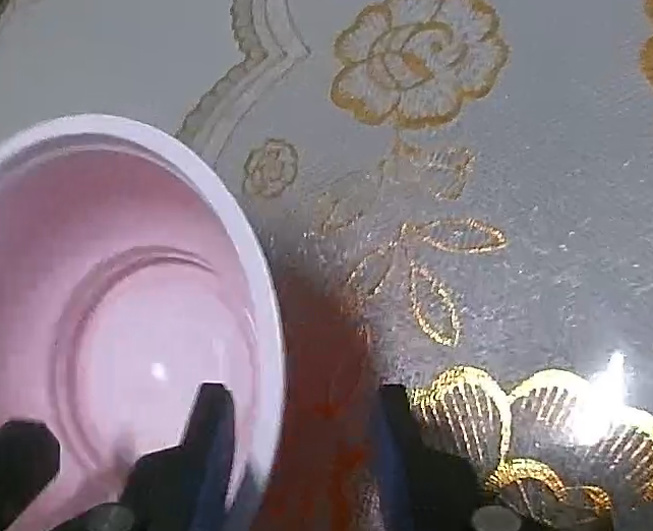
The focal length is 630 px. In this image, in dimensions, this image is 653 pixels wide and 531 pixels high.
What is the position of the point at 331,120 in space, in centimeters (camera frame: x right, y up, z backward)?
(0.2, 4.5, -18.9)

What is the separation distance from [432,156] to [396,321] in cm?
4.7

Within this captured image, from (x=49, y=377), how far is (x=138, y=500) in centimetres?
10.1

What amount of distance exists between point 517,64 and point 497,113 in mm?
17

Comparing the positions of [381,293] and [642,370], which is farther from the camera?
[381,293]

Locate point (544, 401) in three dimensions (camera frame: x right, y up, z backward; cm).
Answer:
(5.0, -3.2, -13.6)

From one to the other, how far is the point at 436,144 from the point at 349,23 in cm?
6.0

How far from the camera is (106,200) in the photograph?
0.545 feet

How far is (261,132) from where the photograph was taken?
0.201 meters

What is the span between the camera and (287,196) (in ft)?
0.614

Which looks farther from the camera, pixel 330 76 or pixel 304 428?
pixel 330 76

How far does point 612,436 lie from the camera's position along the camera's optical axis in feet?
0.415

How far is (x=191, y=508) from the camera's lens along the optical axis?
8.8 centimetres

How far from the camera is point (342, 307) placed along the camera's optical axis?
16.7cm

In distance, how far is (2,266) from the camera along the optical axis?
0.165 metres

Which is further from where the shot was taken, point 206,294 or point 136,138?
point 206,294

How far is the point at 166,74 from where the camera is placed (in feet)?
0.764

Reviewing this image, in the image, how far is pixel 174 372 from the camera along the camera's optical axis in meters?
0.173

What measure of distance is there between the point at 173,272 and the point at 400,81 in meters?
0.089

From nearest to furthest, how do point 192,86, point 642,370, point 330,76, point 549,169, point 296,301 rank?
point 642,370
point 549,169
point 296,301
point 330,76
point 192,86

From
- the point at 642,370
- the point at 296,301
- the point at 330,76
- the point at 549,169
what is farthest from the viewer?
the point at 330,76

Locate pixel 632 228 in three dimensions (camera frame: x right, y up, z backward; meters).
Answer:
(0.074, 0.008, -0.139)
